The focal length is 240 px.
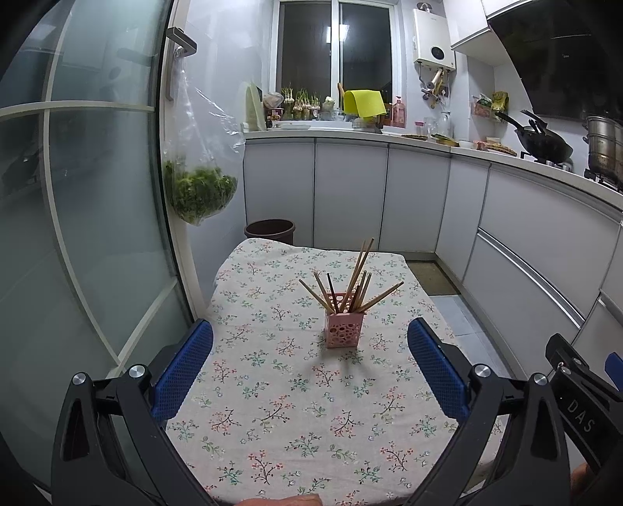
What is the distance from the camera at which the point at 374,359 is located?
1.467ft

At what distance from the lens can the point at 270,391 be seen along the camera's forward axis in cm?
37.8

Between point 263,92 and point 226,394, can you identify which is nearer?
point 226,394

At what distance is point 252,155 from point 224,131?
35.46 inches

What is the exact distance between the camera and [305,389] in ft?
1.268

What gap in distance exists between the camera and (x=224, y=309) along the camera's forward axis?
22.26 inches

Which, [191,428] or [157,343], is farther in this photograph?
[157,343]

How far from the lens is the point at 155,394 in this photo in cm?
6.0

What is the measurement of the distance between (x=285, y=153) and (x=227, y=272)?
790 millimetres

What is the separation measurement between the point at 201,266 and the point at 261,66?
4.778ft

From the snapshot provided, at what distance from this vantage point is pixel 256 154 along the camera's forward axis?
47.05 inches

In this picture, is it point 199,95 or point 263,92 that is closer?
point 199,95

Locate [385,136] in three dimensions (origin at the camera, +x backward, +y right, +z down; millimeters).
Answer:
(-1127, 387, -632)

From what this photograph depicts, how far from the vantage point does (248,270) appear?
2.377 ft

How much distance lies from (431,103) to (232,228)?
1.718 m

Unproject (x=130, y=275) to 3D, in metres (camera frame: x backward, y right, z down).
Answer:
(-0.320, -0.309, 0.035)

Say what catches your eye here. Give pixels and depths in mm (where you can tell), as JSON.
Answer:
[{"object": "glass door", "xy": [78, 233]}, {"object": "floral tablecloth", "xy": [280, 389], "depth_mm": 384}, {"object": "brown bin", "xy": [269, 230]}, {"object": "pink perforated holder", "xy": [343, 329], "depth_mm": 460}]

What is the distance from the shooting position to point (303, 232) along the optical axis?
1.397 meters
